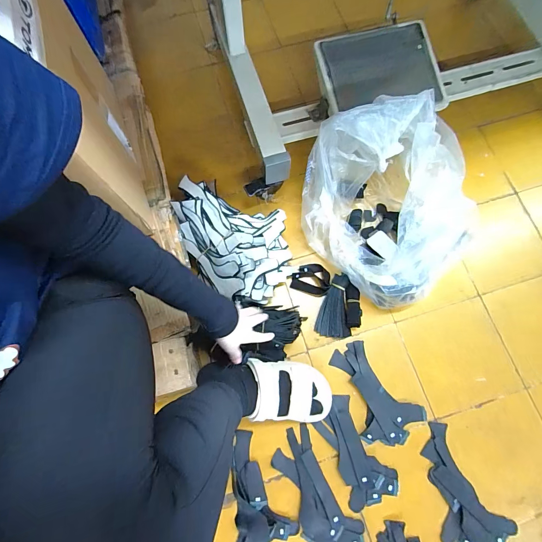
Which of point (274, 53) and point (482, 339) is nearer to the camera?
point (482, 339)

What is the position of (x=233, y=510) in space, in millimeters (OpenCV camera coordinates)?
(-70, 448, 582)

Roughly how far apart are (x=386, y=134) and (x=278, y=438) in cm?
60.2

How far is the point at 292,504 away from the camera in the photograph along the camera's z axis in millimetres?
573

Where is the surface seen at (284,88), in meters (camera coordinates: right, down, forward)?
(0.035, -0.488, 0.832)

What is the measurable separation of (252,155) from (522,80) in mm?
665

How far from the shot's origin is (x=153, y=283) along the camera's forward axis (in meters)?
0.398

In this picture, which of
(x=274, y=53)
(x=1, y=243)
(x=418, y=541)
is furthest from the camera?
(x=274, y=53)

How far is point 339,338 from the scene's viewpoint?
65.3cm

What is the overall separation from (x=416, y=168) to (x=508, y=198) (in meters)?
0.351

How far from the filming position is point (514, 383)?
24.54 inches

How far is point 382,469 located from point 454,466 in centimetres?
13.5

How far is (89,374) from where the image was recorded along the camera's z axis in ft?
0.891

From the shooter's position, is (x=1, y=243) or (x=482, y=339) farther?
(x=482, y=339)

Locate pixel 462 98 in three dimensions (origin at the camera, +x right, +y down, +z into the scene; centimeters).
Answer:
(45.3, -40.8, 73.4)

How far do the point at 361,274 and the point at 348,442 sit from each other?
32.4cm

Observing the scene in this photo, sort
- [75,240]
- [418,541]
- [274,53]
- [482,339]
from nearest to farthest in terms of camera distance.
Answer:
[75,240]
[418,541]
[482,339]
[274,53]

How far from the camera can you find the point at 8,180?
0.657 feet

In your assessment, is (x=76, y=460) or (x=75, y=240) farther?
(x=75, y=240)

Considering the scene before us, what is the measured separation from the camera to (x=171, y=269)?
15.85 inches

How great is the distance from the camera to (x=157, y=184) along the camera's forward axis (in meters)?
0.626

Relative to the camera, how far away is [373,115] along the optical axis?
0.531 meters

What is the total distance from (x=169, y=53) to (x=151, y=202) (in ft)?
1.749
